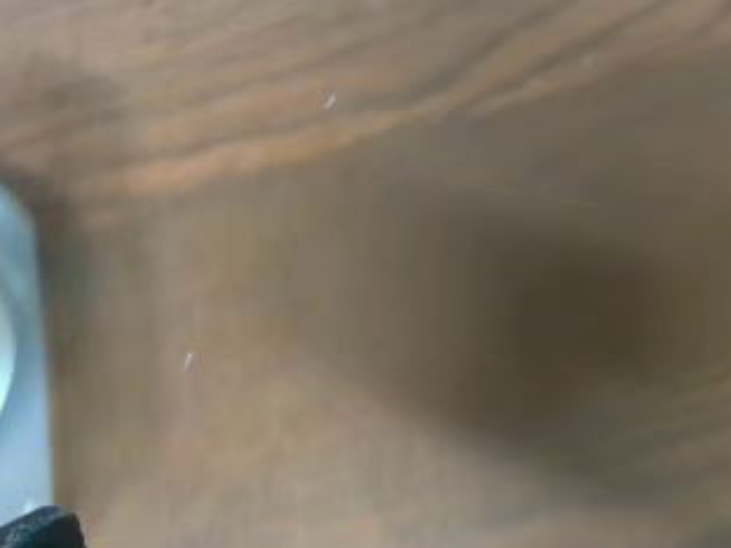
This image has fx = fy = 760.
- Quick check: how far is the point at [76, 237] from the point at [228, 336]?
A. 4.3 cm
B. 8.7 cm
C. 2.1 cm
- B
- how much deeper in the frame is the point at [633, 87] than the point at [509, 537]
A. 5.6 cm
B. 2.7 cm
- A
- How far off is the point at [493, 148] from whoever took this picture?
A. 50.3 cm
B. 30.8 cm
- B
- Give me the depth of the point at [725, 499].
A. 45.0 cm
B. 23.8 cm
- B
